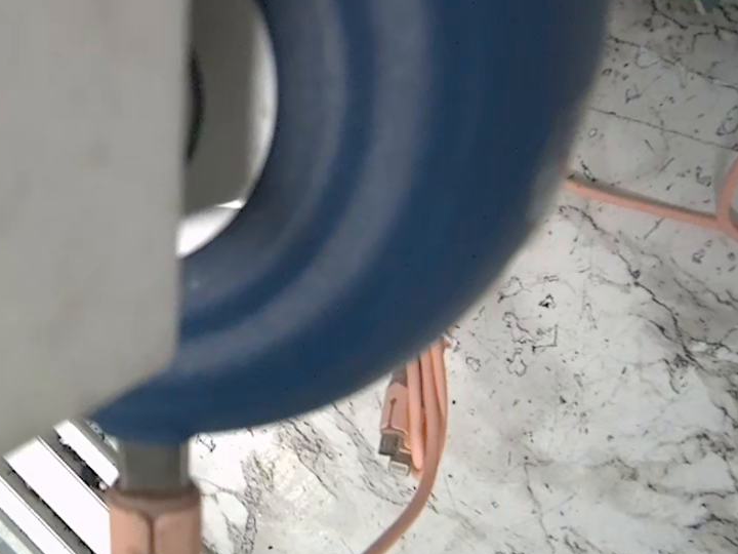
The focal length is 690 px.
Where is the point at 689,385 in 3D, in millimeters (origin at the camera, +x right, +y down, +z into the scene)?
(114, 38, 316)

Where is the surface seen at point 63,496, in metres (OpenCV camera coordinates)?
(-0.144, 0.097, 0.300)

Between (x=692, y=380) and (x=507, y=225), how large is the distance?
0.27 meters

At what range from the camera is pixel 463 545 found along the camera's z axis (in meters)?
0.32

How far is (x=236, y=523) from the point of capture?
311 mm

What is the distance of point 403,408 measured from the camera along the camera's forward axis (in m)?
0.31

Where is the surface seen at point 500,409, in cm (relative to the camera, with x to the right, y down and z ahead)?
(4.7, 5.0, 31.1)

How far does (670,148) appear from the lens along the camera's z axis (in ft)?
0.97

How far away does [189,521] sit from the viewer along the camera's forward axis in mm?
79

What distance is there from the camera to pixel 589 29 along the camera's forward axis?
0.211 ft

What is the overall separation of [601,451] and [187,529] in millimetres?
264

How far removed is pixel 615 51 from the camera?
11.24 inches

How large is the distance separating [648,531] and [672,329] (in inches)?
3.12

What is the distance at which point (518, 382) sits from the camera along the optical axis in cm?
30.9

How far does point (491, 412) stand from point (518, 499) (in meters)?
0.04

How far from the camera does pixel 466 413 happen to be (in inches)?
12.19
